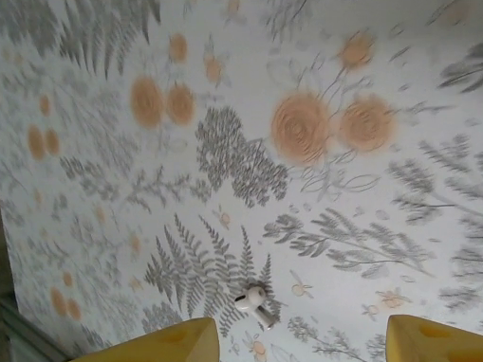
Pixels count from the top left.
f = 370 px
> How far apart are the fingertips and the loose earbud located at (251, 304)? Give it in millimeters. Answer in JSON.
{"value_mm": 170}
